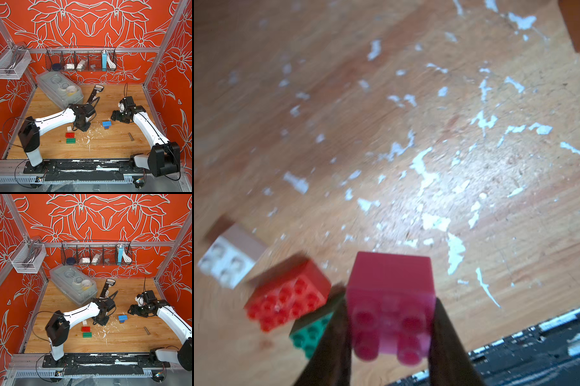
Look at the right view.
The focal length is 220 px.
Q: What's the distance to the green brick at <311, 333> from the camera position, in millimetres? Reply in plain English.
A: The green brick at <311, 333> appears at a camera distance of 188 mm.
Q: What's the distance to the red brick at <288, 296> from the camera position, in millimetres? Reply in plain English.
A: The red brick at <288, 296> appears at a camera distance of 173 mm.
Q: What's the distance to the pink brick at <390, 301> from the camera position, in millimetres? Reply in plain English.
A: The pink brick at <390, 301> appears at a camera distance of 81 mm.
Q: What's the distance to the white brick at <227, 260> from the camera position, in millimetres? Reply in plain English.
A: The white brick at <227, 260> appears at a camera distance of 162 mm.
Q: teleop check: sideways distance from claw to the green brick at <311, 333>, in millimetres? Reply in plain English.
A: With respect to the gripper tips, the lateral displacement of the green brick at <311, 333> is 66 mm to the left.
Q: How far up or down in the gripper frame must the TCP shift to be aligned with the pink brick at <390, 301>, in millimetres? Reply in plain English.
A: According to the wrist camera, the pink brick at <390, 301> sits relative to the claw's center line at 16 mm up.
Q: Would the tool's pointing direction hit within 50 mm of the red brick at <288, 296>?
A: no
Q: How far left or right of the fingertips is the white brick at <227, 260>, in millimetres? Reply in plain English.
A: The side offset from the fingertips to the white brick at <227, 260> works out to 119 mm to the left.
